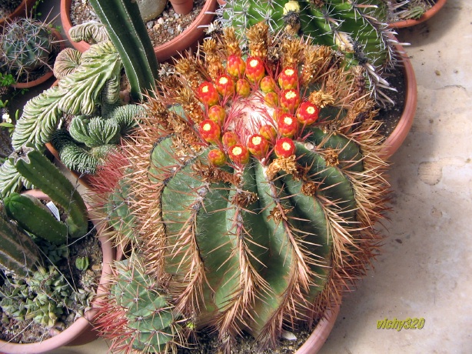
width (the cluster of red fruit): 11.9 centimeters
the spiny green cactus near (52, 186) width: 3.3 centimeters
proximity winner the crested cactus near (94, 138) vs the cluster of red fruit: the cluster of red fruit
